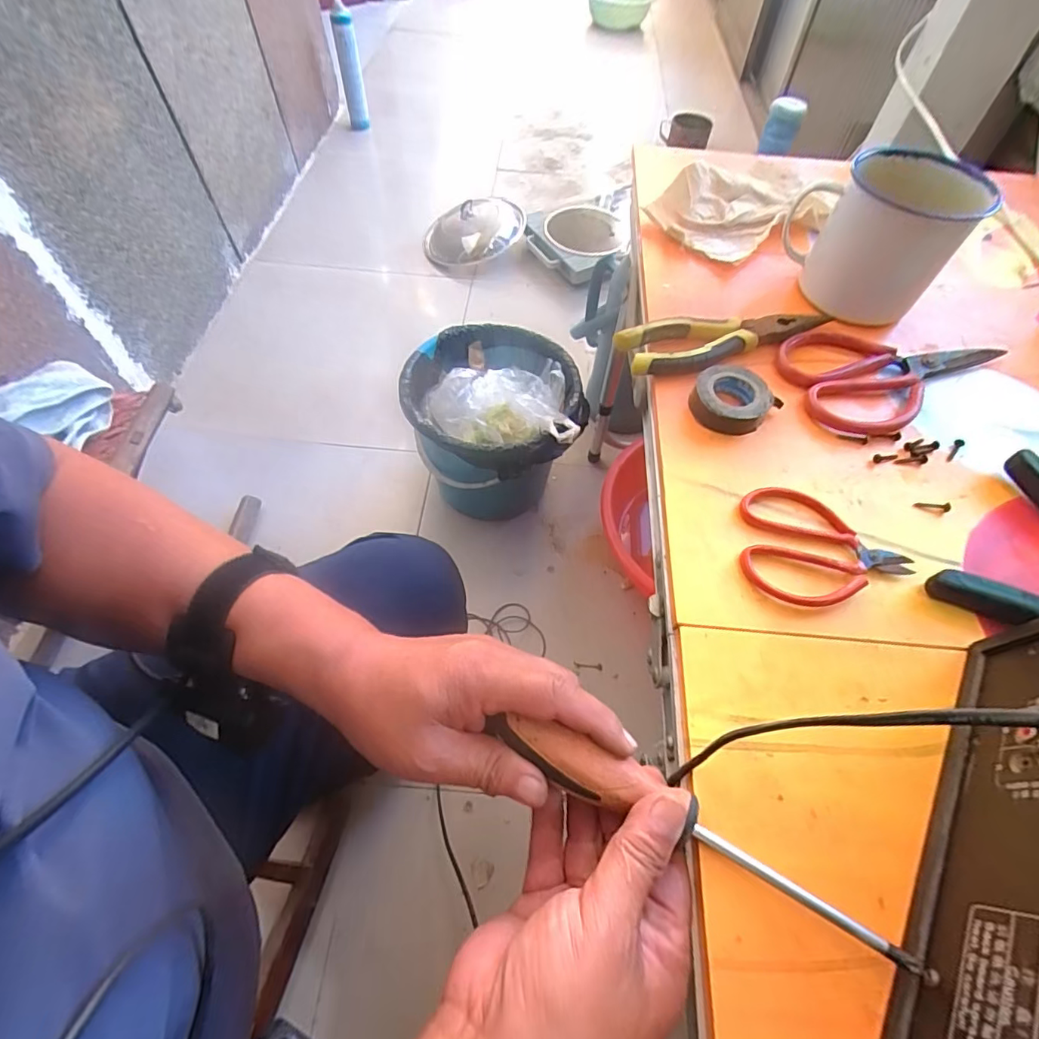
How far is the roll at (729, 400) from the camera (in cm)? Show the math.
Edge pixels: (688, 403), (783, 403)
True span parallel to the image plane: about 7.0 cm
Span in the image = 783 - 688 = 95 px
Focal length: about 510 px
Depth = focal length * true span / span in the image = 510 * 7.0 / 95 = 37.6 cm
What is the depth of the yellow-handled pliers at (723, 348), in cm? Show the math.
Edge pixels: (615, 345), (831, 319)
True span parallel to the image plane: about 17.6 cm
Span in the image = sqrt((831 - 615)^2 + (345 - 319)^2) = 218 px
Depth = focal length * true span / span in the image = 510 * 17.6 / 218 = 41.2 cm
